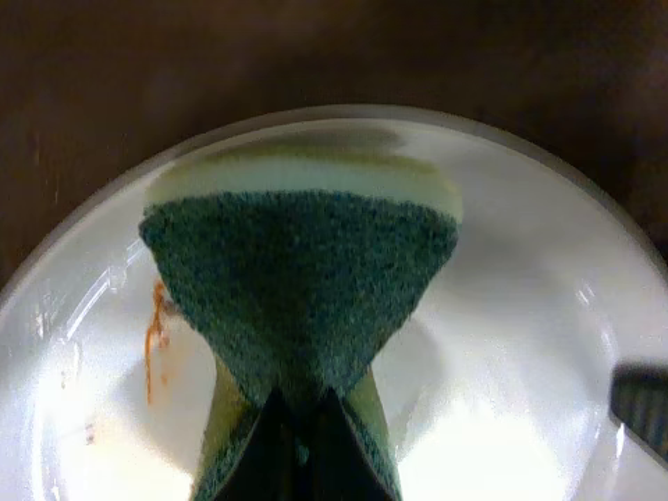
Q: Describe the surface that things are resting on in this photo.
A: A shiny white plate with some reddish-orange smears sits on a dark brown surface.
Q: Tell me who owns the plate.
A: I can't tell who owns the plate from this photo.
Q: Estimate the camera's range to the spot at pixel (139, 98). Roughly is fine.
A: 110 mm
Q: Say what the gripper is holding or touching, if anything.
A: The gripper is pinching a sponge with a dark green scouring side and a yellowish side.
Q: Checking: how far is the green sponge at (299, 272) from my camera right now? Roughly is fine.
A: 76 mm
